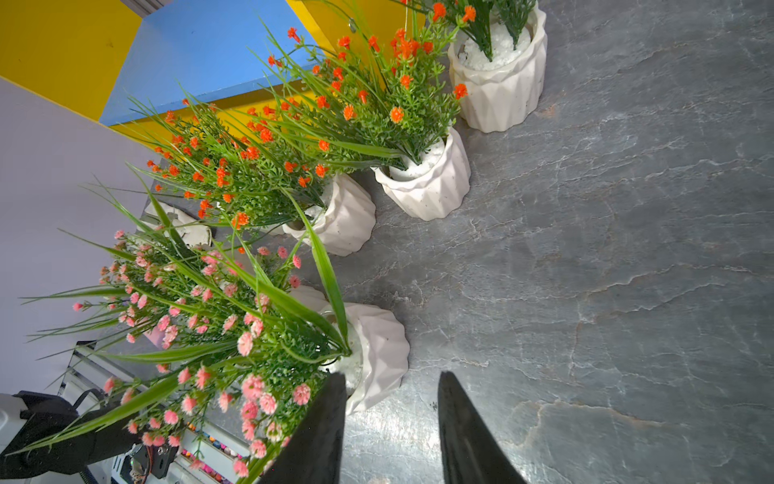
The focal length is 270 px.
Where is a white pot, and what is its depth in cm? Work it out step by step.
Position in the image: (428, 195)
Endpoints: (393, 200), (467, 161)
Apparent span = √((467 − 393)² + (200 − 161)²) = 84 px
Actual span ≈ 8.0 cm
Distance = focal length × actual span ÷ apparent span = 270 × 8.0 ÷ 84 = 25.7 cm
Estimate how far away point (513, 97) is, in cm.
25.8
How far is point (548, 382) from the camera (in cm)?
22.9
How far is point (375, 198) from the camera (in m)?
0.352
